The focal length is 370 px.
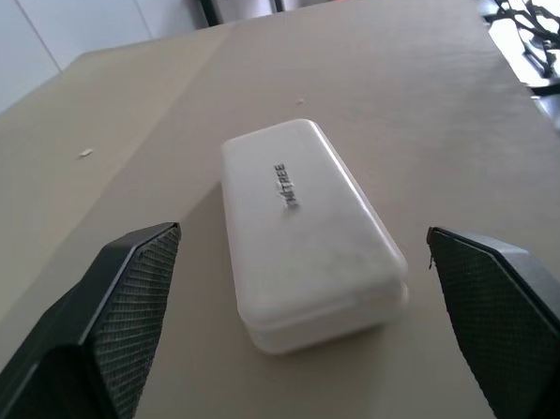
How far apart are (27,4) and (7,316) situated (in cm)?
66.8

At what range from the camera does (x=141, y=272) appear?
0.244 ft

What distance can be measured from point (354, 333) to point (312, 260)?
0.037 metres

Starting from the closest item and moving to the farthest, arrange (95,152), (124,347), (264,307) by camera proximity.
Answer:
(124,347) < (264,307) < (95,152)

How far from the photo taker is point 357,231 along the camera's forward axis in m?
0.167

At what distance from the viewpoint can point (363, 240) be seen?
162 mm

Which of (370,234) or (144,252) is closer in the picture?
(144,252)

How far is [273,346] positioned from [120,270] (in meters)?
0.096

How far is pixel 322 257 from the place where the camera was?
0.532 ft

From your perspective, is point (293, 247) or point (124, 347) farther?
point (293, 247)

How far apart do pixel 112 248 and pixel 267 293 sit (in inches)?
3.36

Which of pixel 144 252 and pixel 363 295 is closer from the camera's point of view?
pixel 144 252

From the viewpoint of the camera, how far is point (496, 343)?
0.070 m

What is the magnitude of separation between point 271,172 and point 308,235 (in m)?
0.063

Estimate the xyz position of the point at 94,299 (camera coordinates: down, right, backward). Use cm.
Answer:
(1.5, -3.1, -6.1)

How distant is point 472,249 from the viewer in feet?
0.262

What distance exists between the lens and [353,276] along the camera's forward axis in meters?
0.150

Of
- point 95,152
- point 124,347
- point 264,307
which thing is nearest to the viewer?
point 124,347

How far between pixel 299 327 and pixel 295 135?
5.73 inches

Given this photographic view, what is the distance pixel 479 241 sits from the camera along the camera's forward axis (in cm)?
8.0

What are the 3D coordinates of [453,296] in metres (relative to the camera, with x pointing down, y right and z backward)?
(0.021, 0.042, -0.088)

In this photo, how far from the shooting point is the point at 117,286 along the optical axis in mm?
65

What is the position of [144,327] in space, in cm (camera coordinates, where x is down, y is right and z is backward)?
(2.4, -2.7, -7.4)
